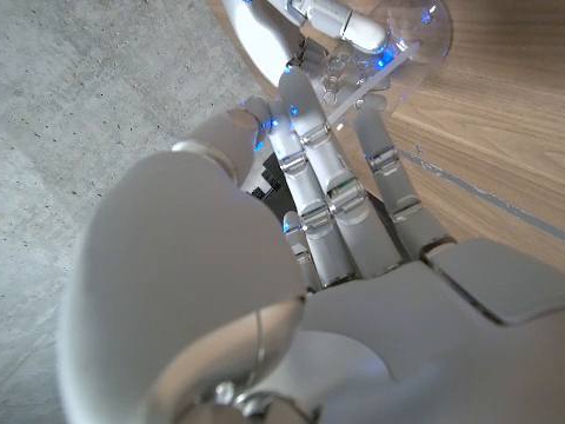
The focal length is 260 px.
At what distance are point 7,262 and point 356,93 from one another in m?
0.960

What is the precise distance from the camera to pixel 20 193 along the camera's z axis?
2.235ft

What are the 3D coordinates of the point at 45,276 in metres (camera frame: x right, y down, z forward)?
(-0.669, 0.169, 0.798)

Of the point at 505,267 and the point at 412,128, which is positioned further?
the point at 412,128

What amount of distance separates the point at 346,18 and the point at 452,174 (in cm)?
25.2

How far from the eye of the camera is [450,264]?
2.64 inches

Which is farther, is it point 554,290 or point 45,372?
point 45,372

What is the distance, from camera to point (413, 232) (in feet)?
0.324

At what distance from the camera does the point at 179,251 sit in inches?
2.05

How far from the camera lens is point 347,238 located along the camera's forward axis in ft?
0.345

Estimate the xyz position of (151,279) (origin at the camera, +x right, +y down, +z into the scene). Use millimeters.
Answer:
(-23, 11, 49)

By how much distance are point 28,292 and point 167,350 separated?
104.2 centimetres

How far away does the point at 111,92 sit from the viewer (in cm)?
66.5

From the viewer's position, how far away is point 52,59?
1.953 ft

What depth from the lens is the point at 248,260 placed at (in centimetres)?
5.4

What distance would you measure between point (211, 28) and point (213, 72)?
92mm

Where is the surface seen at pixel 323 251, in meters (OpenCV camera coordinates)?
(0.018, 0.016, 0.114)

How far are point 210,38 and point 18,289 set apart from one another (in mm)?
817

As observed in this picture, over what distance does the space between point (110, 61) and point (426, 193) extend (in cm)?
72.6

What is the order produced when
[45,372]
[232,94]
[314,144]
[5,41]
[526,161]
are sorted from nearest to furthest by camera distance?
[314,144]
[526,161]
[5,41]
[232,94]
[45,372]

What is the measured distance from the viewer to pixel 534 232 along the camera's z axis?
0.906ft

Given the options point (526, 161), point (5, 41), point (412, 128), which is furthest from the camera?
point (5, 41)
